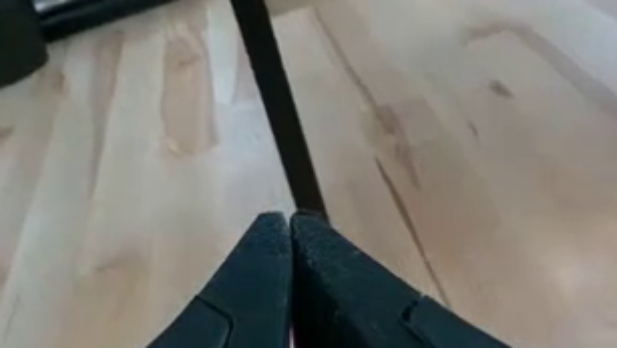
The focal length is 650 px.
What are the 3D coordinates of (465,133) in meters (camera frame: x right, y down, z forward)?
(0.085, -0.023, 0.372)

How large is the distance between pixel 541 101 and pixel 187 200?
0.209 metres

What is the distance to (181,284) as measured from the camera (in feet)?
1.081

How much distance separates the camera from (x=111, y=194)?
0.412 metres

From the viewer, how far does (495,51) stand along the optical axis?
437 millimetres

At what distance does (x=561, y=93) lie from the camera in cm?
38.1

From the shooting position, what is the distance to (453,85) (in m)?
0.416

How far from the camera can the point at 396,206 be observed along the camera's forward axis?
33.8 centimetres

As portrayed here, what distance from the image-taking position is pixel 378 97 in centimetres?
42.7

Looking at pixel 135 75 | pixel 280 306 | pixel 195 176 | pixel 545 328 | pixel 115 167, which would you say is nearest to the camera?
pixel 280 306

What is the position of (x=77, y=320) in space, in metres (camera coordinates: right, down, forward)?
(-0.118, 0.074, 0.325)

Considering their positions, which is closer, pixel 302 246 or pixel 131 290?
pixel 302 246

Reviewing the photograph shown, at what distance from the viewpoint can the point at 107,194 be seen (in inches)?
16.26

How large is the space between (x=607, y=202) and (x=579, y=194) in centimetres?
1.2

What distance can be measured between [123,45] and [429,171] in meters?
0.387

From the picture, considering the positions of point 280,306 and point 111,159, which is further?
point 111,159

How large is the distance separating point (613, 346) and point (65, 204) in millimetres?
318

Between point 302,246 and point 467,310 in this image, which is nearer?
point 302,246

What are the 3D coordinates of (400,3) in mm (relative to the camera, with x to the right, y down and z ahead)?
(73, -138, 533)

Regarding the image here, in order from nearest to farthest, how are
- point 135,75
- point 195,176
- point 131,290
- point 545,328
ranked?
1. point 545,328
2. point 131,290
3. point 195,176
4. point 135,75

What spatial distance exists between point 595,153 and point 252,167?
0.607ft

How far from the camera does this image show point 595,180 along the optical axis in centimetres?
31.8

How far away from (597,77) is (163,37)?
0.389 m
